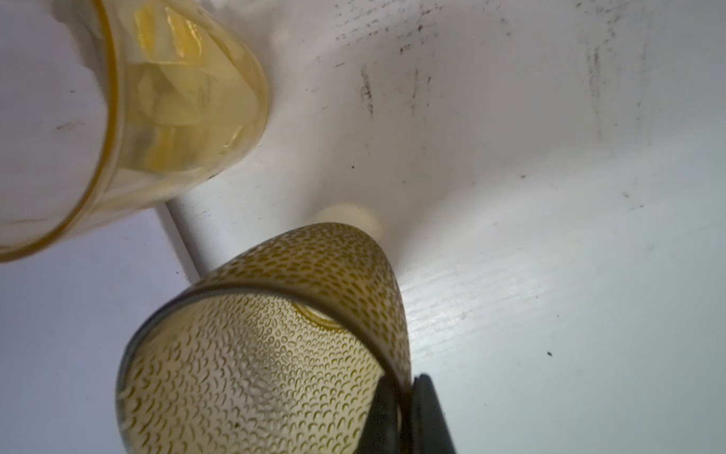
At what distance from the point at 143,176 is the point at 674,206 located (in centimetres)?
19.0

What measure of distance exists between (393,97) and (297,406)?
0.384 ft

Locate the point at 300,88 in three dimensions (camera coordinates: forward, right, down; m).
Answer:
(0.157, -0.027, -0.058)

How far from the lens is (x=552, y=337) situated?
161mm

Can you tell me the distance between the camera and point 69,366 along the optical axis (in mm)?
216

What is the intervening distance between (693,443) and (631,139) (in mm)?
139

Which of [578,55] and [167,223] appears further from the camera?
[167,223]

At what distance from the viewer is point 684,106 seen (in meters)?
0.13

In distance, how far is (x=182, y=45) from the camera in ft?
0.32

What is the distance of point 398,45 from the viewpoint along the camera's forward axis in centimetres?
14.4

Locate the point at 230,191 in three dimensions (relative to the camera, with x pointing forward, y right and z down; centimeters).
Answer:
(17.5, -6.1, -1.7)

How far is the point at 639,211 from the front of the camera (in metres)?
0.14

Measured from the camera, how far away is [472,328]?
0.552ft

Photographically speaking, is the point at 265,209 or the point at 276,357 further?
the point at 265,209

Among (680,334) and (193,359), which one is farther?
(680,334)

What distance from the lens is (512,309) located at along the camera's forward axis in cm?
16.2

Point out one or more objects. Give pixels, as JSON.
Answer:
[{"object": "dark amber glass", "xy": [257, 399]}]

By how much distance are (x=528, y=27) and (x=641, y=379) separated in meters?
0.16
